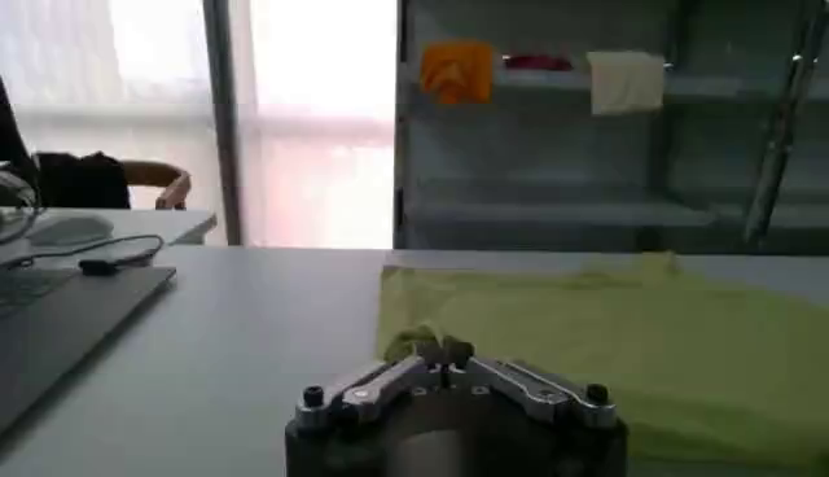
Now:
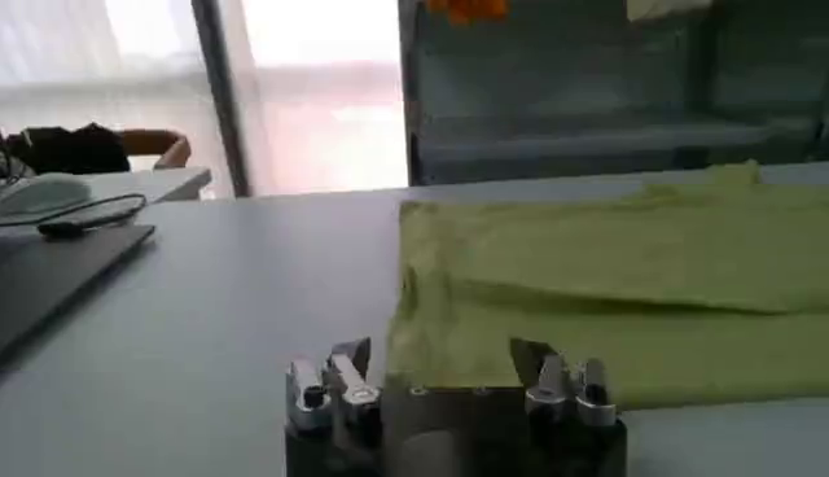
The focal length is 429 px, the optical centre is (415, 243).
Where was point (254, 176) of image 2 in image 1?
[248, 218]
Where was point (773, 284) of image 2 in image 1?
[657, 358]
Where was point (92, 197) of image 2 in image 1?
[113, 234]
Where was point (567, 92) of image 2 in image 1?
[543, 164]
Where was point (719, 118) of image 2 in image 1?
[673, 200]
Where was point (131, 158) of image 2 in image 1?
[131, 188]
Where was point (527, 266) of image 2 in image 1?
[479, 329]
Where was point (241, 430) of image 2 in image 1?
[255, 439]
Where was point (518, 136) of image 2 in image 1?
[495, 202]
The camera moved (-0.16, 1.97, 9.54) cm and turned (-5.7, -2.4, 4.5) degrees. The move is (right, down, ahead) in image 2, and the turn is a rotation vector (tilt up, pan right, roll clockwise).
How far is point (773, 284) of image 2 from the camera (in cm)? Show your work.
Same point in image 1: (657, 358)
Lens distortion: small
Without the rotation = (657, 358) rotated by (5.7, 2.4, -4.5) degrees = (683, 296)
Parallax in x = 683 - 773 = -90 px
Pixels from centre = 683 - 415 = 268 px
Depth = (focal length · move right - pixels from centre · move ahead) / parallax = (429 · (-0.16) - 268 · 9.54) / (-90) = (-68.64 - 2556.72) / (-90) = -2625.36 / (-90) = 29.2 cm
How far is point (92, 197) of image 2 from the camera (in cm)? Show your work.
Same point in image 1: (113, 234)
Lens distortion: small
Without the rotation = (113, 234) rotated by (5.7, 2.4, -4.5) degrees = (136, 215)
Parallax in x = 136 - 92 = 44 px
Pixels from centre = 136 - 415 = -279 px
Depth = (focal length · move right - pixels from centre · move ahead) / parallax = (429 · (-0.16) - (-279) · 9.54) / 44 = (-68.64 - (-2661.66)) / 44 = 2593.02 / 44 = 58.9 cm
